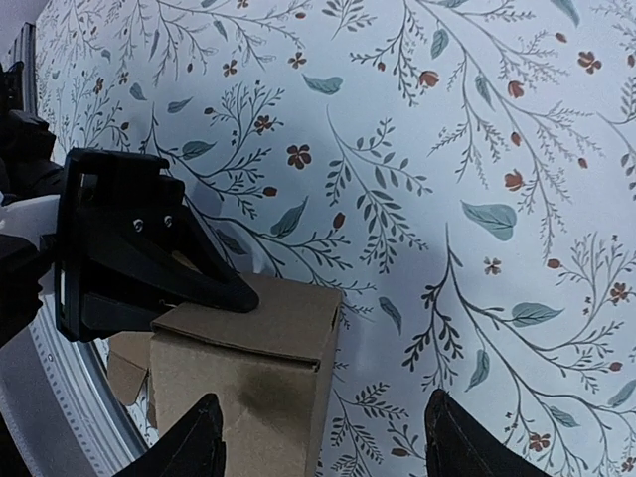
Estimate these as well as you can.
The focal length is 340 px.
* **the spot at pixel column 277, row 86 observed depth:** 21.2 cm
* **the spot at pixel column 508, row 208 observed depth:** 16.8 cm
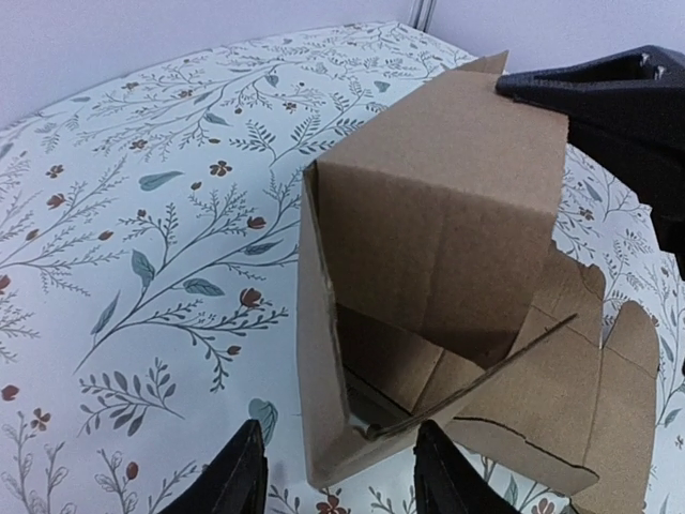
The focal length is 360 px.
* **the spot at pixel column 247, row 89 observed depth:** 32.7 cm
* **the spot at pixel column 594, row 46 observed depth:** 41.4 cm
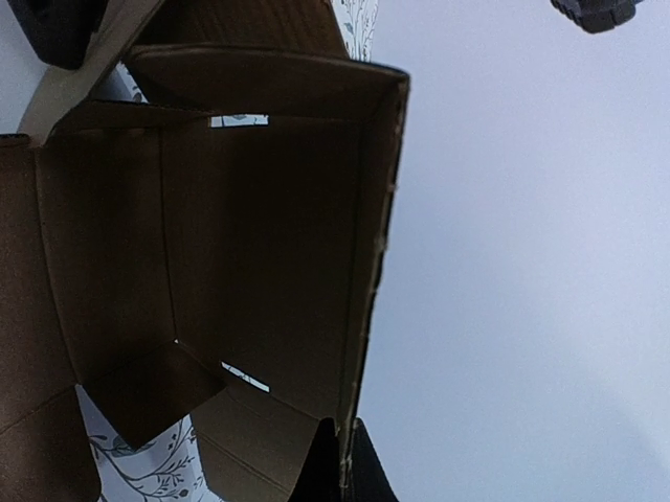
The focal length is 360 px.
* **the spot at pixel column 440, row 84 observed depth:** 42.7 cm
* **the spot at pixel column 47, row 276 observed depth:** 10.2 cm
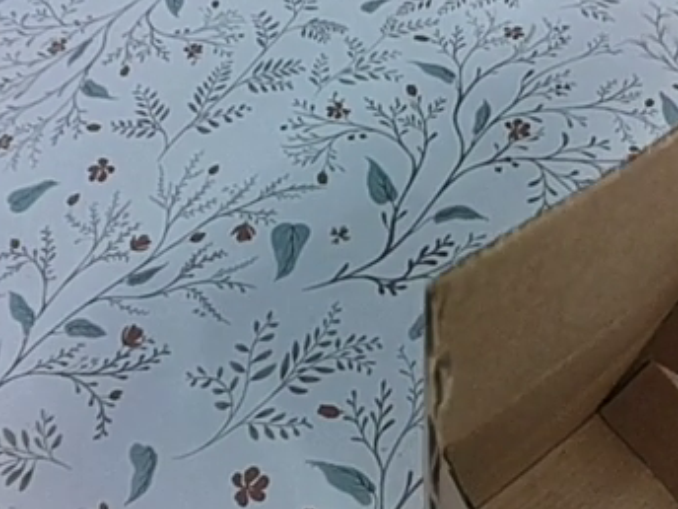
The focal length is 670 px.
* **the spot at pixel column 371, row 83 observed depth:** 40.0 cm
* **the spot at pixel column 306, row 162 observed depth:** 36.8 cm
